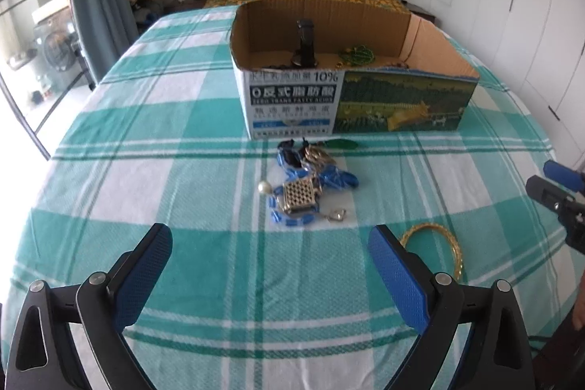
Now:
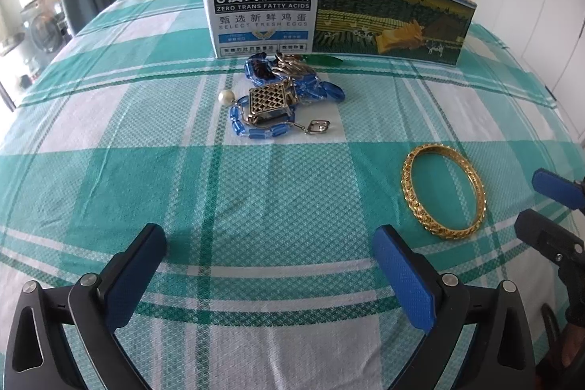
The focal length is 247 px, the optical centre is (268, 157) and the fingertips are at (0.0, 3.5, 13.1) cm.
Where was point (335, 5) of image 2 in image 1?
[355, 97]
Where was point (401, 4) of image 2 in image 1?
[412, 90]
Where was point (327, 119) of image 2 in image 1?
[344, 207]
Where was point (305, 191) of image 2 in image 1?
[326, 268]
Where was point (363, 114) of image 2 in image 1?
[371, 199]
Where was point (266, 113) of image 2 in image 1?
[298, 206]
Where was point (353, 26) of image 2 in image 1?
[368, 112]
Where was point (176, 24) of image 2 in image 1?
[205, 90]
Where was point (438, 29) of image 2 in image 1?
[443, 105]
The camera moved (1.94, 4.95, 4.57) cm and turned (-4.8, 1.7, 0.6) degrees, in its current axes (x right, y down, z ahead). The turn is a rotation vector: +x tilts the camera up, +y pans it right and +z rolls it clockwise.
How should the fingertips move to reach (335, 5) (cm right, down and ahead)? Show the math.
In image 1: (355, 97)
Lens distortion: too large to triangulate
Depth by eye ≈ 16.8 cm
Right of the camera ≈ 5.5 cm
Down from the camera ≈ -12.4 cm
Offset = (right, down, depth) - fingertips = (5.5, -12.4, 16.8) - (0.0, 3.5, 13.1) = (5.5, -15.9, 3.7) cm
Between the fingers? no
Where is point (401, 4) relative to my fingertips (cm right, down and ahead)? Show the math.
In image 1: (412, 90)
Lens distortion: too large to triangulate
Depth by eye ≈ 16.2 cm
Right of the camera ≈ 11.7 cm
Down from the camera ≈ -13.4 cm
Offset = (right, down, depth) - fingertips = (11.7, -13.4, 16.2) - (0.0, 3.5, 13.1) = (11.7, -16.9, 3.1) cm
Between the fingers? no
